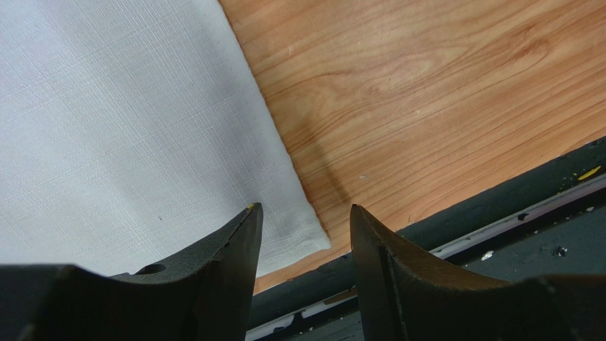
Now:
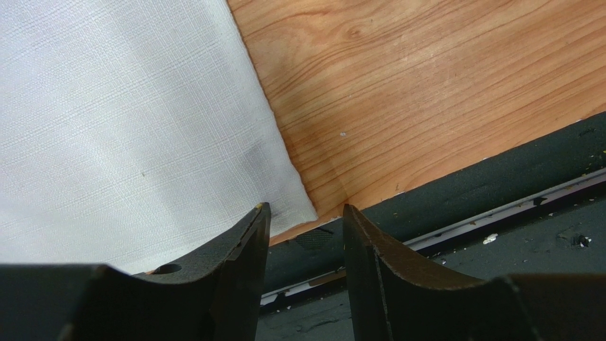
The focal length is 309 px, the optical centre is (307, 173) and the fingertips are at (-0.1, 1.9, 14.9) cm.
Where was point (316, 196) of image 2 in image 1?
[334, 232]
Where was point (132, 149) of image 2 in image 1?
[148, 196]
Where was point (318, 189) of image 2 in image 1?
[337, 226]
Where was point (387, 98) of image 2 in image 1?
[402, 145]
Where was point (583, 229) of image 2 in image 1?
[561, 242]
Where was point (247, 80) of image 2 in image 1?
[265, 127]
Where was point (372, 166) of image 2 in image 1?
[388, 203]
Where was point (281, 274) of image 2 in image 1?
[298, 297]
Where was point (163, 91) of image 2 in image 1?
[179, 140]
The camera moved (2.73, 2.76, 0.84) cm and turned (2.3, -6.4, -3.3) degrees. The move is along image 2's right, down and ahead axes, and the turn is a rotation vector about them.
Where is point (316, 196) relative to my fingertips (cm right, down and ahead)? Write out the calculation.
Match in image 1: (334, 232)
Lens distortion: small
With the camera's turn undone = (334, 232) rotated by (-2.3, 6.4, 3.3) degrees = (366, 249)
Disparity in y = 249 - 196 = 53 px
Pixels from centre = 249 - 173 = 76 px
Depth = (focal length * move down - pixels from centre * move ahead) / disparity = (309 * 2.76 - 76 * 0.84) / 53 = (852.84 - 63.84) / 53 = 789 / 53 = 14.9 cm
Right of the camera = (x - centre x) * depth / focal length = (316 - 307) * 14.9 / 309 = 0.4 cm
Down from the camera = (y - centre y) * depth / focal length = (196 - 173) * 14.9 / 309 = 1.1 cm
From the fingertips = (right, down, depth) - fingertips = (0.4, 1.1, 14.9) - (-0.1, 1.9, 14.9) = (0.5, -0.8, 0.0) cm
Between the fingers? maybe
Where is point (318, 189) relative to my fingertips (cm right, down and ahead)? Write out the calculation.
Match in image 1: (337, 226)
Lens distortion: small
With the camera's turn undone = (337, 226) rotated by (-2.3, 6.4, 3.3) degrees = (369, 243)
Disparity in y = 243 - 189 = 54 px
Pixels from centre = 243 - 173 = 70 px
Depth = (focal length * move down - pixels from centre * move ahead) / disparity = (309 * 2.76 - 70 * 0.84) / 54 = (852.84 - 58.8) / 54 = 794.04 / 54 = 14.7 cm
Right of the camera = (x - centre x) * depth / focal length = (318 - 307) * 14.7 / 309 = 0.5 cm
Down from the camera = (y - centre y) * depth / focal length = (189 - 173) * 14.7 / 309 = 0.8 cm
From the fingertips = (right, down, depth) - fingertips = (0.5, 0.8, 14.7) - (-0.1, 1.9, 14.9) = (0.6, -1.1, -0.2) cm
Between the fingers? maybe
